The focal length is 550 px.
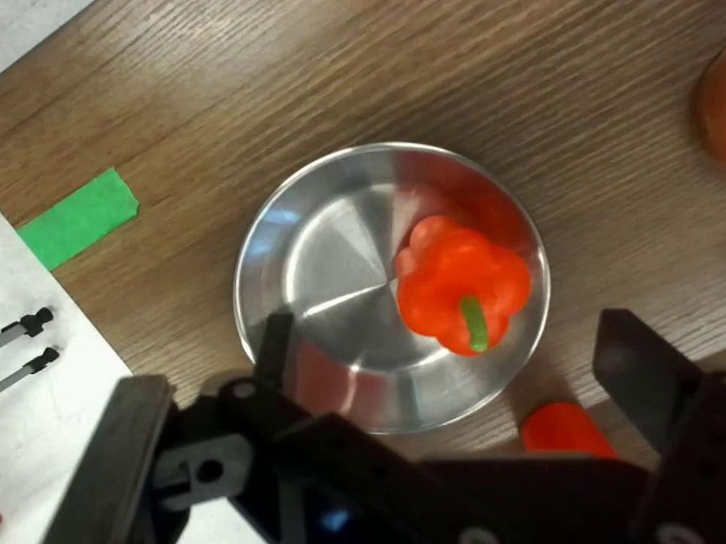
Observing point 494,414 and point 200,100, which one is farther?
point 494,414

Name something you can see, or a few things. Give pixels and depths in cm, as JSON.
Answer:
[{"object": "bell pepper", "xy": [459, 280], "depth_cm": 20.9}, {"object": "frying pan", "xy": [336, 283], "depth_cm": 27.1}]

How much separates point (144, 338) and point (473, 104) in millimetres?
198

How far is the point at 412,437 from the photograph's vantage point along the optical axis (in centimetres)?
30.2

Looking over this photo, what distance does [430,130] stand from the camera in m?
0.247

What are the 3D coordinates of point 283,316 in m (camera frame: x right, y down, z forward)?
(-0.021, 0.012, 0.150)

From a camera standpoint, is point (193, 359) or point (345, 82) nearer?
point (345, 82)

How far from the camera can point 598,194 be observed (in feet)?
0.837

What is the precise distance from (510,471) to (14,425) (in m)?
1.377

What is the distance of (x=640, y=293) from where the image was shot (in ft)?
0.890

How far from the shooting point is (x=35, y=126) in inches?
9.79

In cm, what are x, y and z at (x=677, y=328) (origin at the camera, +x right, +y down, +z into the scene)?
(15.5, 2.8, 27.7)

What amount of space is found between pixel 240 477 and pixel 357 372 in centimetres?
17.1

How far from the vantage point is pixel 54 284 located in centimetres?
106.6

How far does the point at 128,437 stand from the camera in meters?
0.097

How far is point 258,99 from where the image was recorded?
243 millimetres
